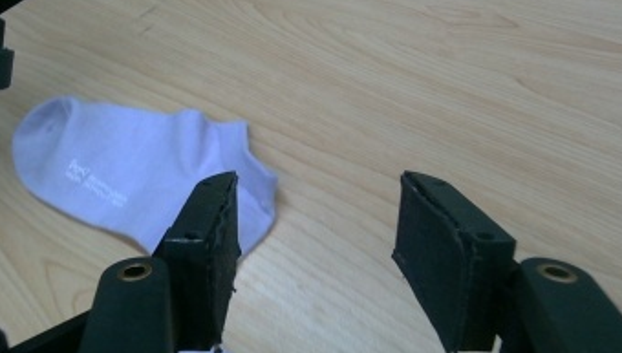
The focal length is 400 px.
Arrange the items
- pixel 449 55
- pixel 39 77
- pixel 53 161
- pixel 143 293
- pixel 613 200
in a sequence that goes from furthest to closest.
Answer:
pixel 39 77
pixel 449 55
pixel 53 161
pixel 613 200
pixel 143 293

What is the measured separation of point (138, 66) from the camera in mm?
283

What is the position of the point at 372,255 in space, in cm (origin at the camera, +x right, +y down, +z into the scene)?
(2.7, 3.5, 18.1)

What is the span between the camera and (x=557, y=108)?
220 mm

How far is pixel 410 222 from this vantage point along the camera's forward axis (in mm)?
98

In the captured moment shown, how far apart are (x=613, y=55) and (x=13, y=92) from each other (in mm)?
399

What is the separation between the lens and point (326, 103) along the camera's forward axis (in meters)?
0.24

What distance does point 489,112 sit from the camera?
223 millimetres

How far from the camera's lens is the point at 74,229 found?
0.20 meters

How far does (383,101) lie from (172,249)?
0.616 feet

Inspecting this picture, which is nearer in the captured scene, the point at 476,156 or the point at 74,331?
the point at 74,331

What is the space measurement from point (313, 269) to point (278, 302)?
0.069 ft

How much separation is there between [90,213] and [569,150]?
0.25m

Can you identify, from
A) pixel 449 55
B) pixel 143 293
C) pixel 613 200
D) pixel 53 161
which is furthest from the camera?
pixel 449 55

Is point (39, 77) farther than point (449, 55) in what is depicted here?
Yes

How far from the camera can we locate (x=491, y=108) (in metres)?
0.23

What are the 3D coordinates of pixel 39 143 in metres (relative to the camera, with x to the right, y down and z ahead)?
(-0.171, -0.021, 0.238)

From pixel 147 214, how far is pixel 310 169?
87 millimetres

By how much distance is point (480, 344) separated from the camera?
0.254ft

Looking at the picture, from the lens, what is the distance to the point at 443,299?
0.269 ft

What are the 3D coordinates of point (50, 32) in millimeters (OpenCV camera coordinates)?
(-226, -125, 328)

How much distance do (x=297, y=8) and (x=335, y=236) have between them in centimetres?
19.6
